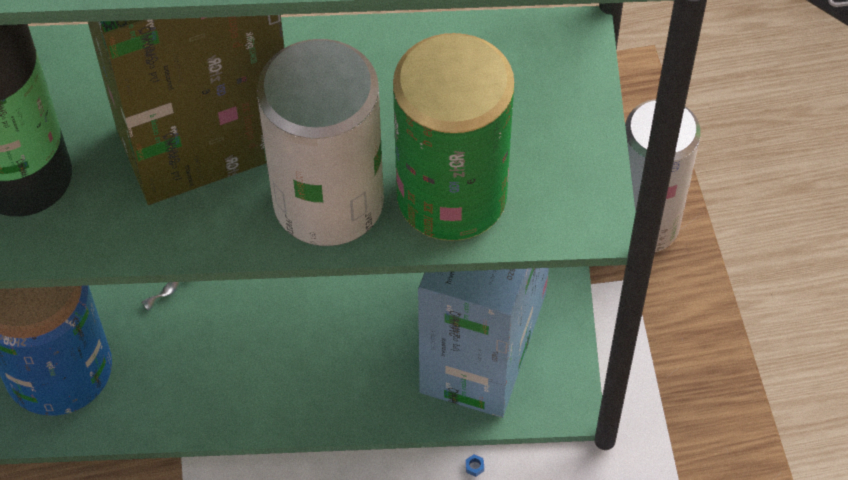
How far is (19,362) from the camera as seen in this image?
3.982ft

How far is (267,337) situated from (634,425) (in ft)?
0.896

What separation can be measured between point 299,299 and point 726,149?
3.789 ft

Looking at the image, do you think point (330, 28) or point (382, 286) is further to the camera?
point (382, 286)

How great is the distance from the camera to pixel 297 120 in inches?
38.11

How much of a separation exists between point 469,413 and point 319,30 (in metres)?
0.308

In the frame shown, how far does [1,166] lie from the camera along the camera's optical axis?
103.4 centimetres

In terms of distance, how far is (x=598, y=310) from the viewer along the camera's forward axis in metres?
1.341

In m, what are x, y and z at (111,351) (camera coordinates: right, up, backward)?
(-0.227, -0.081, -1.316)

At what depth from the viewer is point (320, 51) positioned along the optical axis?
991 millimetres

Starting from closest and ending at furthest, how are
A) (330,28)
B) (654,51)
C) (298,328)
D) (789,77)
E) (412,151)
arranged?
1. (412,151)
2. (330,28)
3. (298,328)
4. (654,51)
5. (789,77)

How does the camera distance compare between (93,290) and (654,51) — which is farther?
(654,51)

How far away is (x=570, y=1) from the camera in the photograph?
855mm

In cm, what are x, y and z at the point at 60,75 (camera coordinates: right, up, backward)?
(-22.8, 10.3, -113.4)

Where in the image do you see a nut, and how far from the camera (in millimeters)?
[472, 460], 1276 millimeters

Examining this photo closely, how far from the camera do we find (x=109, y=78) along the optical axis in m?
1.014

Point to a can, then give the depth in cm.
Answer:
(452, 135), 97.1 cm

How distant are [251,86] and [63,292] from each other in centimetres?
24.6

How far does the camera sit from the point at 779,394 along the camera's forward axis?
2.189 meters
